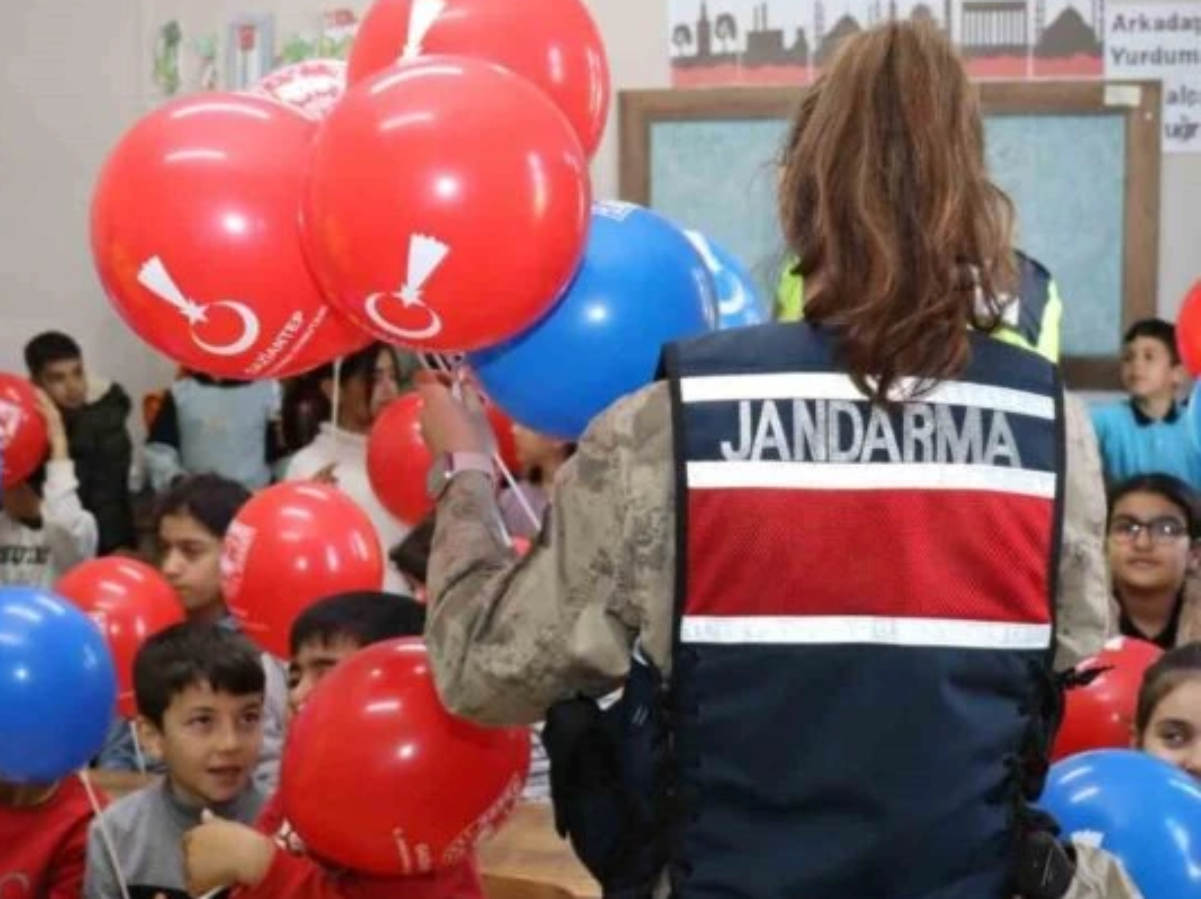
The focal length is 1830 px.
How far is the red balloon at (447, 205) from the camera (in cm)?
168.1
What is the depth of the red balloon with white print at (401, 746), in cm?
185.7
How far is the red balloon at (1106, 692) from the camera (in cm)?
275.0
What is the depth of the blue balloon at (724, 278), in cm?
229.7
